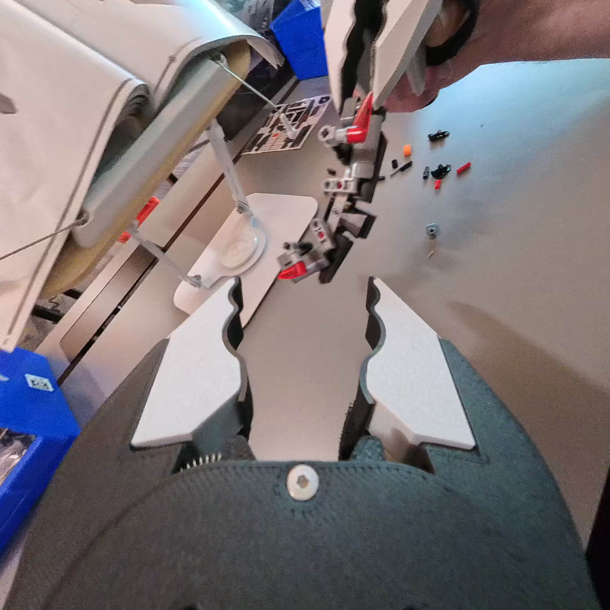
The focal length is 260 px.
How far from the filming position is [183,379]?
0.075m

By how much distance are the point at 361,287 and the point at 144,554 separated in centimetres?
25.0

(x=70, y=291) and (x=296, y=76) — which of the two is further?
(x=70, y=291)

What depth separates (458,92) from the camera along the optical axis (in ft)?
1.117

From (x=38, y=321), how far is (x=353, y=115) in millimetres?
3510

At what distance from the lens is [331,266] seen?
17.2cm

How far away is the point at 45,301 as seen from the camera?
1.995 meters

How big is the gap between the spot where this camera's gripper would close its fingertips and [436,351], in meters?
0.086

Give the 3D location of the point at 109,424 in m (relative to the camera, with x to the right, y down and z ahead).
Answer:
(-0.048, 0.030, 0.063)

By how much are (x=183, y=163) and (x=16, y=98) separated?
7.822 ft

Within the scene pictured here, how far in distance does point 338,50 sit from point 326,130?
61 mm

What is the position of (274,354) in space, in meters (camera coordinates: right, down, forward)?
(-0.033, 0.054, 0.276)

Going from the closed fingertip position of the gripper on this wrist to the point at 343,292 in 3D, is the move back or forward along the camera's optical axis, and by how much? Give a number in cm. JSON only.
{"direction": "forward", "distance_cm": 12.3}

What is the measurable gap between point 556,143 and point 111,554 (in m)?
0.398

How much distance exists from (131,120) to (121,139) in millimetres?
16

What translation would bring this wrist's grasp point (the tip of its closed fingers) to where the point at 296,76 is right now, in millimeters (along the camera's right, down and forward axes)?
(-18, -494, 418)

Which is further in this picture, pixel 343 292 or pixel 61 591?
pixel 343 292

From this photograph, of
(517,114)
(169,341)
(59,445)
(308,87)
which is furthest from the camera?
(308,87)

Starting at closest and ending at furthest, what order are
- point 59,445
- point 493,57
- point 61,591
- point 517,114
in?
point 61,591 < point 493,57 < point 517,114 < point 59,445

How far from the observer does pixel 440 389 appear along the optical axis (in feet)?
0.236

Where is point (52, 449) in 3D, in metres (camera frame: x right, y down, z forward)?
(-0.301, 0.172, 0.305)

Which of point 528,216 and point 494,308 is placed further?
point 528,216

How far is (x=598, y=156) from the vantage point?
0.745ft

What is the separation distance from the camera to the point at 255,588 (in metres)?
0.038

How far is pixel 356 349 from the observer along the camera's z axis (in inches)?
9.46

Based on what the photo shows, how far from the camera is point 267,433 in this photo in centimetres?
23.9

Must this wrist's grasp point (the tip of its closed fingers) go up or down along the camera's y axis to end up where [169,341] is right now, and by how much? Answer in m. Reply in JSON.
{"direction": "down", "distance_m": 0.028}
